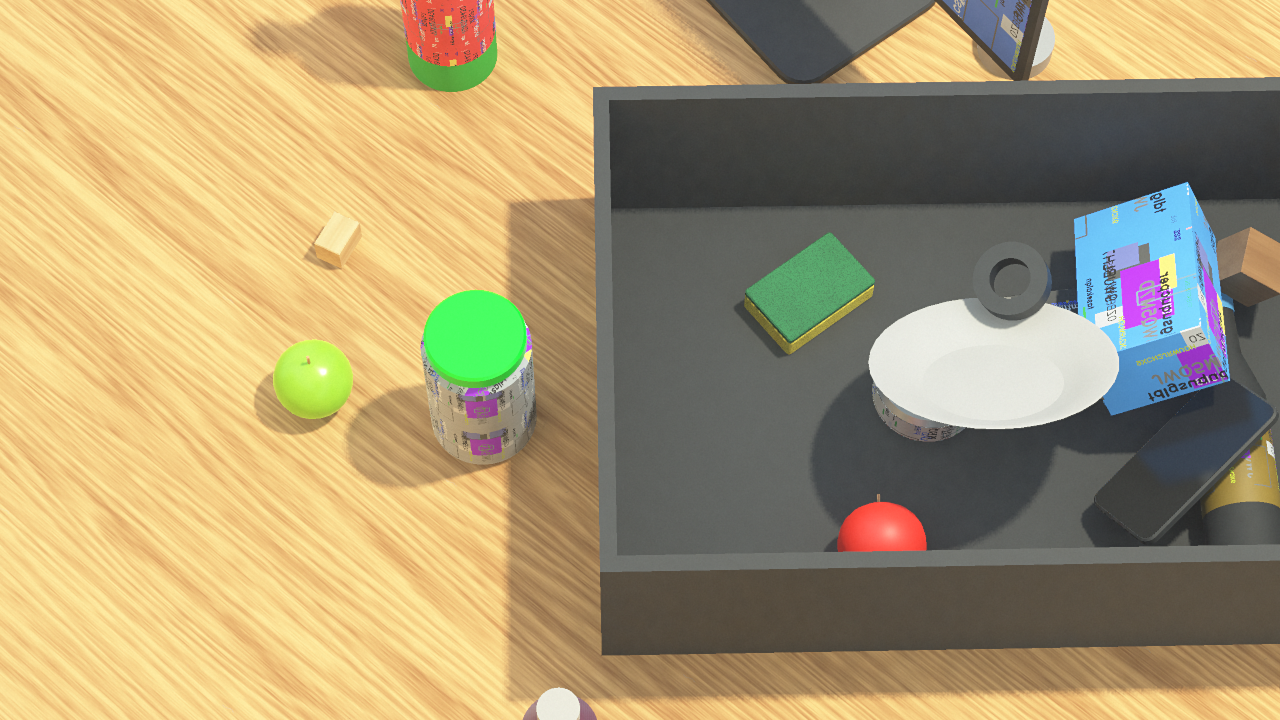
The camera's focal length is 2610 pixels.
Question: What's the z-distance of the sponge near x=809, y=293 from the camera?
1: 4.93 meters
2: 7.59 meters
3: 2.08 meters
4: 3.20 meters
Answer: 3

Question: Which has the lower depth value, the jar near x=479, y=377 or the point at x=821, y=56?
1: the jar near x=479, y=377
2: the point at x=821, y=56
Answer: 1

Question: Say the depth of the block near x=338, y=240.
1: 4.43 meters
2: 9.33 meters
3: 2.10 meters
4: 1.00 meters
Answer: 3

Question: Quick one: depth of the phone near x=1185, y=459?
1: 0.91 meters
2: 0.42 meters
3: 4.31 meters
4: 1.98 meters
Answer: 4

